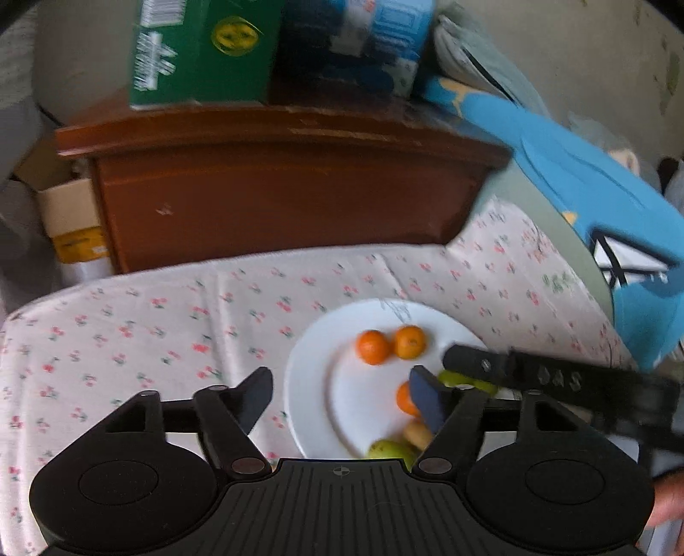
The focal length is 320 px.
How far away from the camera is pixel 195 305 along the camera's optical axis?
274mm

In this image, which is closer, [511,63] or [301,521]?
[301,521]

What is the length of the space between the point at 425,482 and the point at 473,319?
12.42 inches

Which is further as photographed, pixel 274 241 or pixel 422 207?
pixel 422 207

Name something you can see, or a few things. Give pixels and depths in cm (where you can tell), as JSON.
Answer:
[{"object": "brown wooden cabinet", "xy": [278, 192], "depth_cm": 29.1}, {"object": "white plate", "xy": [308, 377], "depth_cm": 23.9}, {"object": "cardboard box", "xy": [69, 218]}]

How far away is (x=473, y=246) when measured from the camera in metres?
0.401

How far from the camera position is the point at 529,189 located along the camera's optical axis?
12.88 inches

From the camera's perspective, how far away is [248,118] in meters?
0.214

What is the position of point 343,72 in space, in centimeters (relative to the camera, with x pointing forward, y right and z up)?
(41.0, 0.0, 34.8)

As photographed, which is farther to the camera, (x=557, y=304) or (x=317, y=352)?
(x=557, y=304)

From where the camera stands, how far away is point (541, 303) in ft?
1.055

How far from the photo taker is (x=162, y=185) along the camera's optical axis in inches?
9.36

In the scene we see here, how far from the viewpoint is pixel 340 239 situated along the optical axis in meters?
0.366

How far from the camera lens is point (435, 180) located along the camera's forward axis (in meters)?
0.346

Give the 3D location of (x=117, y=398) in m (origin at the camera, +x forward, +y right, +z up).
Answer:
(0.194, -0.176, -0.080)

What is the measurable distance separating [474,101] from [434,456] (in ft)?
1.576

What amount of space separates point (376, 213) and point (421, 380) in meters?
0.259

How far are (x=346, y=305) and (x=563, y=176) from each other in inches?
11.16
